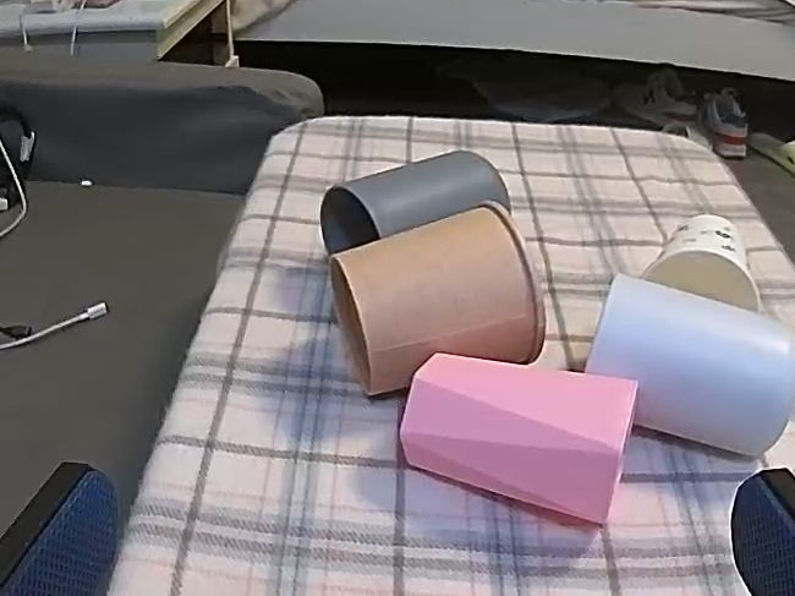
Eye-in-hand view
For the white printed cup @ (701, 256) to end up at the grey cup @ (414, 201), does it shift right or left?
left
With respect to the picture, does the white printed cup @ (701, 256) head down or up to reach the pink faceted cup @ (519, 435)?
down
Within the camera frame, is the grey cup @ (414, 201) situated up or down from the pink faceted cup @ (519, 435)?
up
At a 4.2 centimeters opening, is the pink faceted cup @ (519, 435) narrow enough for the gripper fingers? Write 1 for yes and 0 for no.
0
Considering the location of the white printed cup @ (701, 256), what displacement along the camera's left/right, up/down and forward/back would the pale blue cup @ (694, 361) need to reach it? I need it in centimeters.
2.4 centimeters to the right, 4.9 centimeters up, 5.4 centimeters forward
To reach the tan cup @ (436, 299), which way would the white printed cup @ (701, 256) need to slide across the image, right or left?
left
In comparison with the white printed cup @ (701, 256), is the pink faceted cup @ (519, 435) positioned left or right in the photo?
left
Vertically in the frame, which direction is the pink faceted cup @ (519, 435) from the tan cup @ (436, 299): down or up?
down
